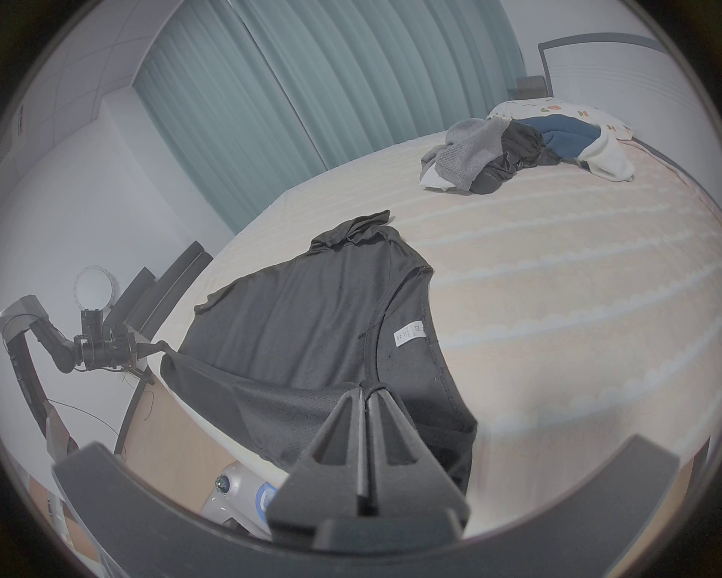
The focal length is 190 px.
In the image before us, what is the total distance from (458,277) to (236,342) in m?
0.357

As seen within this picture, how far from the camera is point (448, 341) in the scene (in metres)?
0.169

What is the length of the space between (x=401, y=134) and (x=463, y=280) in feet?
4.894

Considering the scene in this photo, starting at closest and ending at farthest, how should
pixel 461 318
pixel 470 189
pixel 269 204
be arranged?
pixel 461 318 → pixel 470 189 → pixel 269 204

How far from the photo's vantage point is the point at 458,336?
16.7 centimetres

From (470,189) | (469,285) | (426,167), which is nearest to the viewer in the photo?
(469,285)

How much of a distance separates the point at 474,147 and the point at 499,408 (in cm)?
39.2

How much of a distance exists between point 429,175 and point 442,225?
166mm

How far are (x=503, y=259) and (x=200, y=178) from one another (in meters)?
2.828

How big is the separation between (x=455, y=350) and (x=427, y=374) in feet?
0.110

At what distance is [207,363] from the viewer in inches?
11.21

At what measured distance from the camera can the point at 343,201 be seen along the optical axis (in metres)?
0.556

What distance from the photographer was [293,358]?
227mm

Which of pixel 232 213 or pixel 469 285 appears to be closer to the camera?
pixel 469 285

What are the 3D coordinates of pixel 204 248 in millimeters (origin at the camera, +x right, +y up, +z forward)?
(-1903, 493, 1951)

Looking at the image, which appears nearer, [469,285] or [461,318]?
[461,318]

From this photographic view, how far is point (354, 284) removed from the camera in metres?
0.272

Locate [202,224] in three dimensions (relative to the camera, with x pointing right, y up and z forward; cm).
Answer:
(-193.4, 78.8, 189.9)

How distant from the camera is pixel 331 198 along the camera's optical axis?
64.2 cm

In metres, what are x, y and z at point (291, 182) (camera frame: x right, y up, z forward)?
(-0.660, 1.011, 1.655)

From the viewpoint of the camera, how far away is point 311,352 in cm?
22.1

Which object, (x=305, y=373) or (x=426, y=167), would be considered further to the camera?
(x=426, y=167)

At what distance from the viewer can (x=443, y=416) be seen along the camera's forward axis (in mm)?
126
